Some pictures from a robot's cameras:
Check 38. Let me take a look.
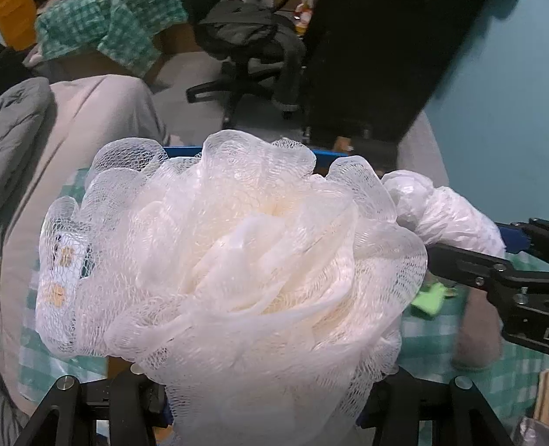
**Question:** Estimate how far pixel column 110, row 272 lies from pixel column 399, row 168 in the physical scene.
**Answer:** approximately 1330 millimetres

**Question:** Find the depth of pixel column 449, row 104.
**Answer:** approximately 777 millimetres

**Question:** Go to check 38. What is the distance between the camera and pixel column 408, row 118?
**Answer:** approximately 1034 millimetres

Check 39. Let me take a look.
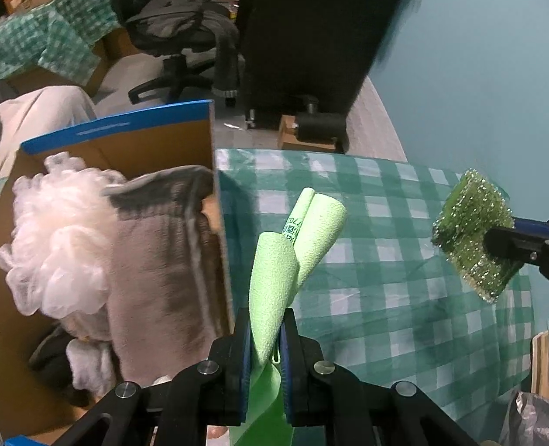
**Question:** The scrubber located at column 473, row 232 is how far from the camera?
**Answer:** approximately 136 millimetres

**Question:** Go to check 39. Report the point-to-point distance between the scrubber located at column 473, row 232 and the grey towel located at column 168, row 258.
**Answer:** approximately 205 millimetres

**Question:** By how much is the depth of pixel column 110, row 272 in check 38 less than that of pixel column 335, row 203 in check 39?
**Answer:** 54 millimetres

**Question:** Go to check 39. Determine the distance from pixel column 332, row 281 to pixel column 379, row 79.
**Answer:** approximately 914 millimetres

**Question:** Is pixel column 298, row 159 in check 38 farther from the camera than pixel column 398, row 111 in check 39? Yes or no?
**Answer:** no

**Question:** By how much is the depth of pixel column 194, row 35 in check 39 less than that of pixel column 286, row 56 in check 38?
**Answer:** 153 millimetres

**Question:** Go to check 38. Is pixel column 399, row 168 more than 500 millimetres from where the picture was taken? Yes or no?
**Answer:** yes

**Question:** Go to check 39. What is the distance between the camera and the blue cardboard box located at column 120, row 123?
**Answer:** approximately 214 millimetres

